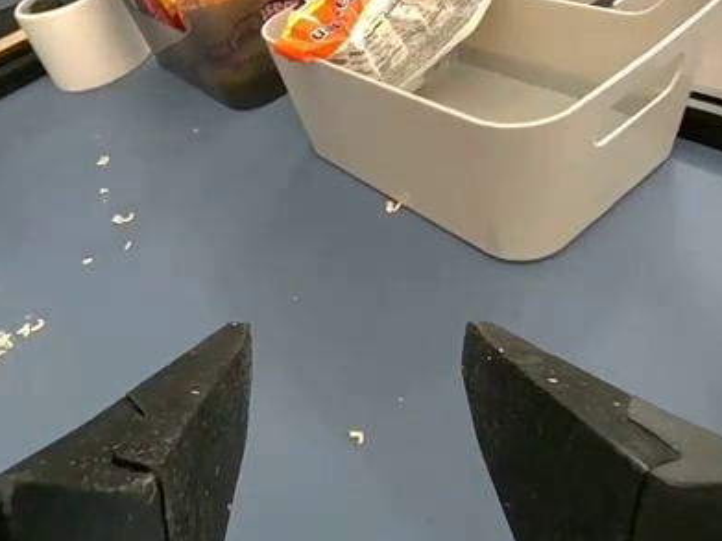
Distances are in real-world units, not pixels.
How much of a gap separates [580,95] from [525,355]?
300 mm

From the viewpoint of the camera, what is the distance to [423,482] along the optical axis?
22.0cm

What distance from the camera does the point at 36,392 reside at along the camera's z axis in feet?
0.931

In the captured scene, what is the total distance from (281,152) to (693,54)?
0.228 meters

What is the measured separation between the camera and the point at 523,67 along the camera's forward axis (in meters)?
0.372

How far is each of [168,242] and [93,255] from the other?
0.049m

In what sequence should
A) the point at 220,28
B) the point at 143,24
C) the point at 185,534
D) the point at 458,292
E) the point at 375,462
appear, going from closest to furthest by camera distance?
the point at 185,534
the point at 375,462
the point at 458,292
the point at 220,28
the point at 143,24

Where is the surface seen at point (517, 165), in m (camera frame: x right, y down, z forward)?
(0.059, -0.040, 0.234)

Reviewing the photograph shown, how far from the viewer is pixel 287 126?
40.6 centimetres

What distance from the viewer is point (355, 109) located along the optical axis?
29.3cm

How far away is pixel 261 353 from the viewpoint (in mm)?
275

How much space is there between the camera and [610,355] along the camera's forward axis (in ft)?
0.795

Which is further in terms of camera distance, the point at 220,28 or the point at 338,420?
the point at 220,28

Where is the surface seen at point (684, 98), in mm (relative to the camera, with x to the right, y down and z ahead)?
(147, -79, 283)

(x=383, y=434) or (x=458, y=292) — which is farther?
(x=458, y=292)

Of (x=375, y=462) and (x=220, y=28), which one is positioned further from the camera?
(x=220, y=28)

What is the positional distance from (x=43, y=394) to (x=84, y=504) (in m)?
0.277

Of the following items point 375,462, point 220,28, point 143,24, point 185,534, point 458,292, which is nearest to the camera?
point 185,534

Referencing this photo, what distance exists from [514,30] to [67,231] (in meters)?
0.302

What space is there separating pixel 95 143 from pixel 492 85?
0.294 metres

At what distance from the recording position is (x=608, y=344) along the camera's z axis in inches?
9.67

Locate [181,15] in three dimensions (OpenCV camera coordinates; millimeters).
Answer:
(-119, -169, 388)

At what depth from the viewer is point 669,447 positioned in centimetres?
6.6
